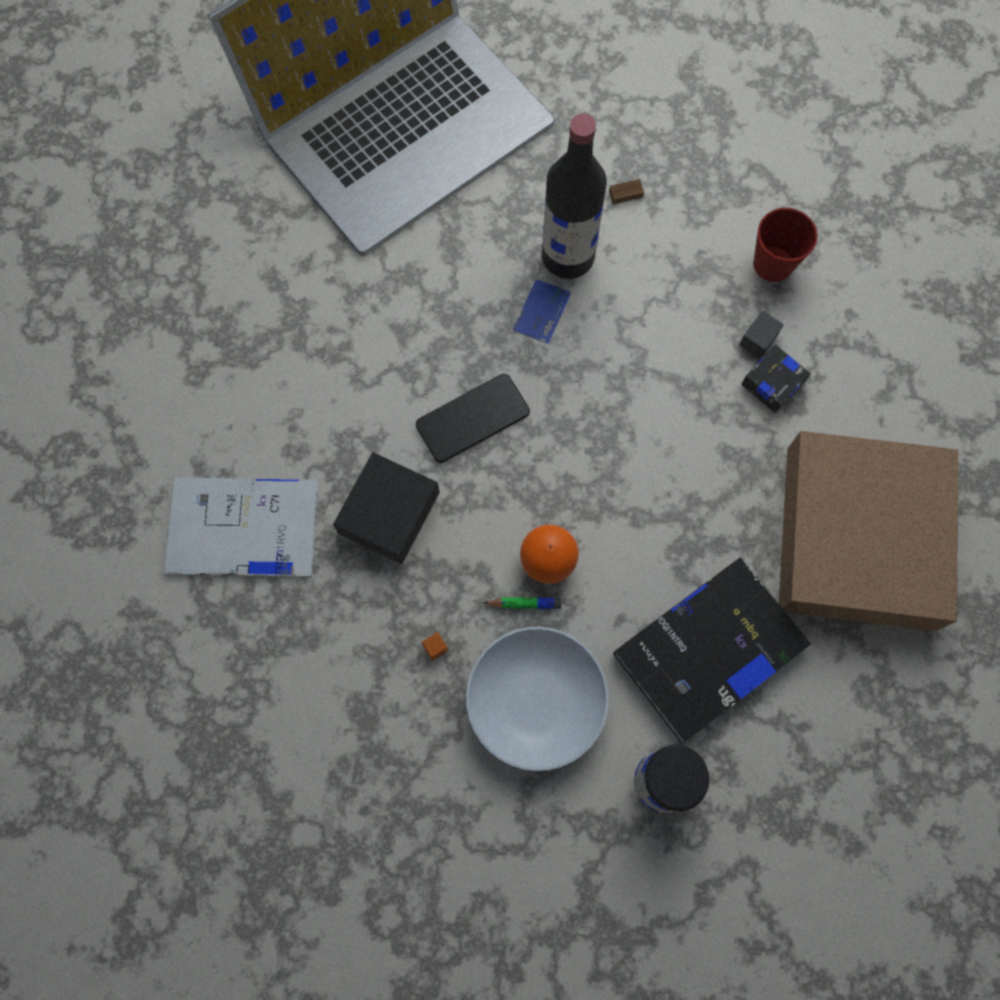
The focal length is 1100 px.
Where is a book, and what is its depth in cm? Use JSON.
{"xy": [242, 527], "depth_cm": 142.9}
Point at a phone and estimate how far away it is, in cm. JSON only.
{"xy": [472, 418], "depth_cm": 147.2}
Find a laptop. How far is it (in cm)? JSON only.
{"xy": [376, 104], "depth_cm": 160.6}
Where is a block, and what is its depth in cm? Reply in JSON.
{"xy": [626, 191], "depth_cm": 156.2}
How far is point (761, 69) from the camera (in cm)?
163.6
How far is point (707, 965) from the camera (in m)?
1.286
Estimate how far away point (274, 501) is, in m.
1.439
